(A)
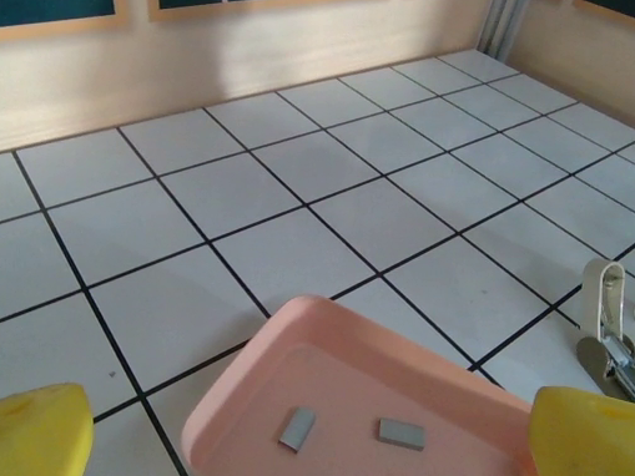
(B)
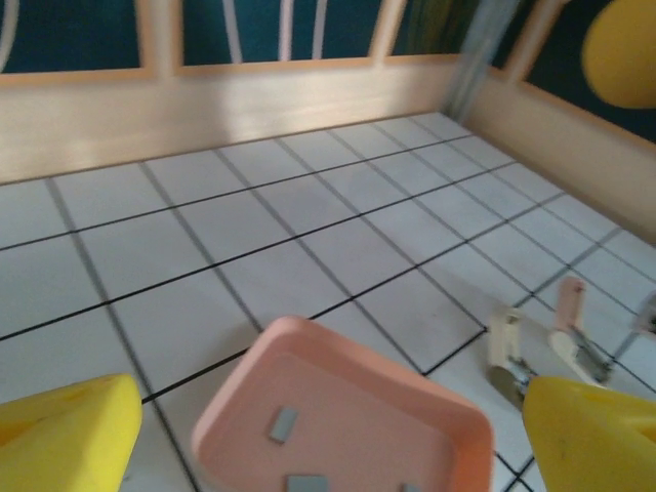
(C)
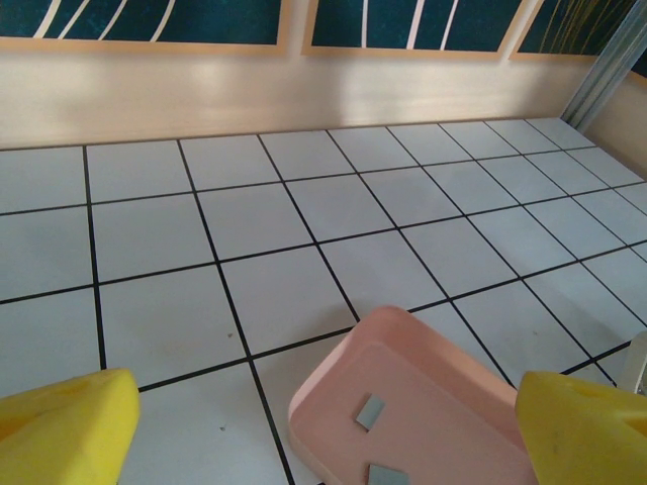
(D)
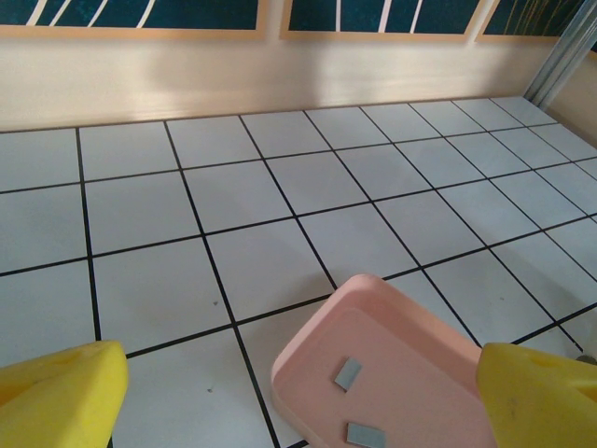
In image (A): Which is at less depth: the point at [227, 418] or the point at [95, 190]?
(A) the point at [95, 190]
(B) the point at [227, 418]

B

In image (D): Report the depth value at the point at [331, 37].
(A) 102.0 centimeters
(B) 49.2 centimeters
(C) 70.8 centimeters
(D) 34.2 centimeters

B

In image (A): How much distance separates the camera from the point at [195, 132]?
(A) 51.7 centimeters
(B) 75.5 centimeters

A

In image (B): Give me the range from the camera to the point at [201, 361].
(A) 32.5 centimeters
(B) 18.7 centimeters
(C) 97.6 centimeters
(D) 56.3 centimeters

A

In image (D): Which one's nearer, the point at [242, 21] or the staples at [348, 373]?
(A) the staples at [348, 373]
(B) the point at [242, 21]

A

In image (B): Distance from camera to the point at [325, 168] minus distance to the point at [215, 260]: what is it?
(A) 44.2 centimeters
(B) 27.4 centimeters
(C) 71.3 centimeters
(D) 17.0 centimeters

D

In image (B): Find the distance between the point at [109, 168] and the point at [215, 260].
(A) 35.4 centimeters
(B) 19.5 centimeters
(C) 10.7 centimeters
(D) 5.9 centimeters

B

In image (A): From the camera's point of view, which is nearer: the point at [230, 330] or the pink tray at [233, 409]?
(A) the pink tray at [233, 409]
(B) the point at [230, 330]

A

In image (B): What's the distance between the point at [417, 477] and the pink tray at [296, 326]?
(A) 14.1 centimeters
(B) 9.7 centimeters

A

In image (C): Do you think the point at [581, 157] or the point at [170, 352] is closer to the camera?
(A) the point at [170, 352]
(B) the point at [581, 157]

A

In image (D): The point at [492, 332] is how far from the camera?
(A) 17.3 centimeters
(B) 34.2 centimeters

B

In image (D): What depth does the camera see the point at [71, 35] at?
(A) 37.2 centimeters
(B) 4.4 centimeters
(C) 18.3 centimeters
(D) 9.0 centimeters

A

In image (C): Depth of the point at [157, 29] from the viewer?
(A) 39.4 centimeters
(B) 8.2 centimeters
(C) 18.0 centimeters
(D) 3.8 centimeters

A

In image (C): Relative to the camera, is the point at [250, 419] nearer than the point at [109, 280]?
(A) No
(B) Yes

B

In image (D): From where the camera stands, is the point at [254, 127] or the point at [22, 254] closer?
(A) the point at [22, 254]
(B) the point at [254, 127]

A

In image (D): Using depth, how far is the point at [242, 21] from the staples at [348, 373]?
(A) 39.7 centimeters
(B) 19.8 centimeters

A

